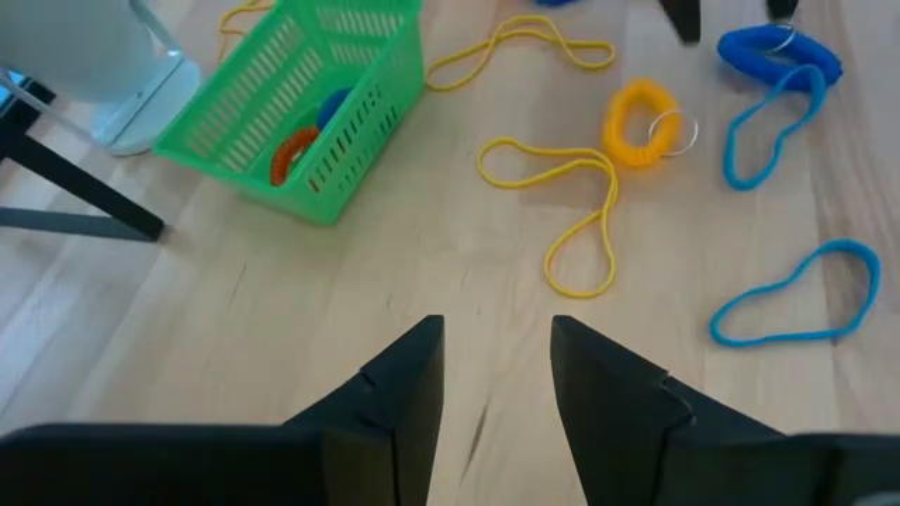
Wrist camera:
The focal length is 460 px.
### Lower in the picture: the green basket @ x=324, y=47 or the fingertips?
The fingertips are lower in the picture.

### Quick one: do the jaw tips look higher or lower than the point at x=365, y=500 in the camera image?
The jaw tips are higher in the camera image.

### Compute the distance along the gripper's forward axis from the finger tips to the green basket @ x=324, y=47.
27.3 centimetres.

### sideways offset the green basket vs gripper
Around 10.8 centimetres to the left.

